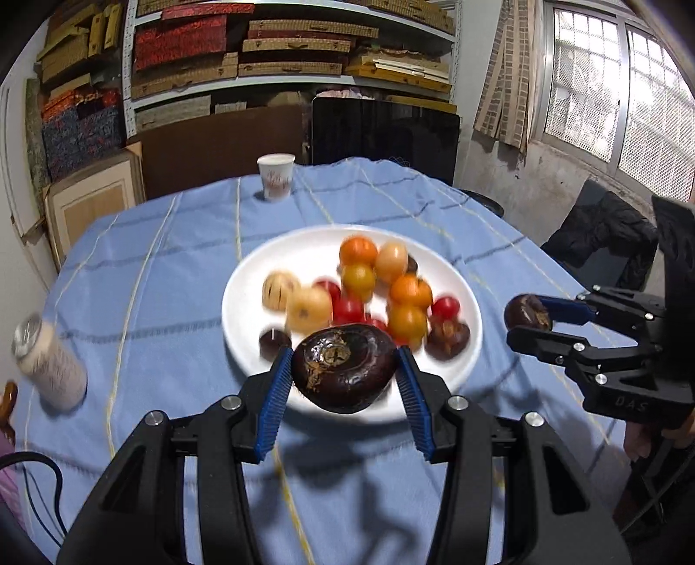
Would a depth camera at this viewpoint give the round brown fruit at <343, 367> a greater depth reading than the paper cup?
no
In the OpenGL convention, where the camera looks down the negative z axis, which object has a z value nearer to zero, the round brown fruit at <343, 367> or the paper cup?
the round brown fruit
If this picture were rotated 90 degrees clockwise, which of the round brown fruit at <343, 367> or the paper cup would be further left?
the round brown fruit
